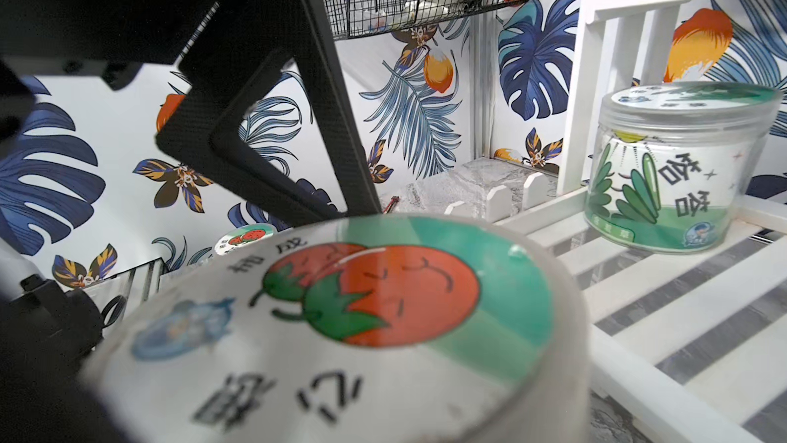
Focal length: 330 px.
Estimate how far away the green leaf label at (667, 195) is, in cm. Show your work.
Physical span ≈ 6.5 cm
Opposite edges: (664, 250), (671, 146)
Span in pixels = √((671 - 664)² + (250 - 146)²) = 104 px
Distance = focal length · physical span / span in pixels = 330 · 6.5 / 104 = 20.6 cm
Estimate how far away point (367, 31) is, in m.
0.491
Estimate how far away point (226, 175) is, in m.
0.116
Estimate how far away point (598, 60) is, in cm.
23.4
